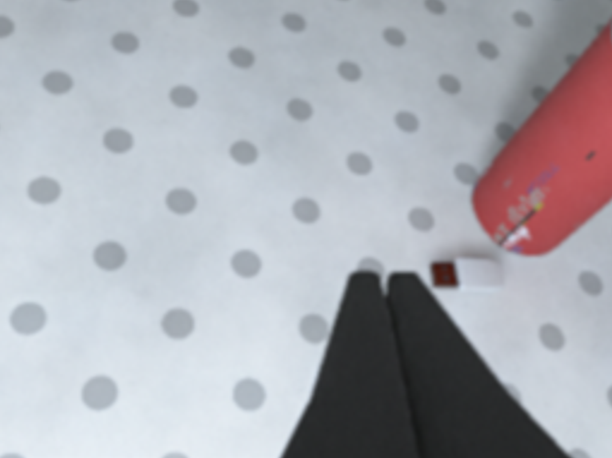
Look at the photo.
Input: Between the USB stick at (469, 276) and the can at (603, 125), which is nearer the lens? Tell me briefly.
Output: Closer: the can
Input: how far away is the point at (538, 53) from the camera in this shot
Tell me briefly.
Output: Depth: 18.6 inches.
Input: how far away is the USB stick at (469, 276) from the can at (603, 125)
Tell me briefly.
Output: It's about 3.9 inches.
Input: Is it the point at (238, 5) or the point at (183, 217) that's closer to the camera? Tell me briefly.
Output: That's the point at (183, 217).
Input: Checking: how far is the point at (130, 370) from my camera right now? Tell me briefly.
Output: Maybe 12.7 inches.
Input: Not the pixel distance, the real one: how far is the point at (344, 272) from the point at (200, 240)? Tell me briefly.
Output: approx 2.6 inches
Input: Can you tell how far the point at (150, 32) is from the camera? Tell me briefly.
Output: The camera is 15.9 inches from the point at (150, 32).
